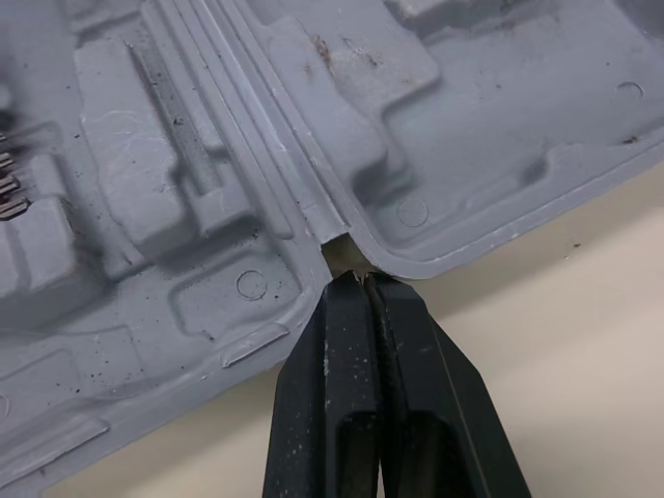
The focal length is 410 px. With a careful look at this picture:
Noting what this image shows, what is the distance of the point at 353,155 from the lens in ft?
0.325

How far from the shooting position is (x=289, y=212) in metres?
0.096

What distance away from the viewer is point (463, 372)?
6.5cm

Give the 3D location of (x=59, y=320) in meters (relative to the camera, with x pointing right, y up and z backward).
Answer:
(-0.071, -0.017, -0.106)

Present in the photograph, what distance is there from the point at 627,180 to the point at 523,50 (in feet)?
0.163

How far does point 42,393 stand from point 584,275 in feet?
0.478

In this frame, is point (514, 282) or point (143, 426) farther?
point (514, 282)

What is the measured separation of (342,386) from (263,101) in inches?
2.91

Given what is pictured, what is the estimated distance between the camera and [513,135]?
0.373 ft

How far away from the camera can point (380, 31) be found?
114 mm

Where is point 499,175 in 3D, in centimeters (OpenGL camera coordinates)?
(4.6, 2.1, -11.0)

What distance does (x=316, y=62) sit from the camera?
10.6 centimetres

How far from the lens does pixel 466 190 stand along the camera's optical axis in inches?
4.25

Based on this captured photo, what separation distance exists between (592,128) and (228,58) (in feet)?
0.324

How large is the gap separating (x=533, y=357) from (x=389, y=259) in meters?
0.051

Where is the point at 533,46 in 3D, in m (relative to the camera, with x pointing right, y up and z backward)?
(0.058, 0.060, -0.115)

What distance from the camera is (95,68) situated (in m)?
0.110

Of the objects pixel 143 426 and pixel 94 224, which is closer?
pixel 143 426

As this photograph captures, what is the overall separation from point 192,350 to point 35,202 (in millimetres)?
54

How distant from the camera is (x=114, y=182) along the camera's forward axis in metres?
0.099
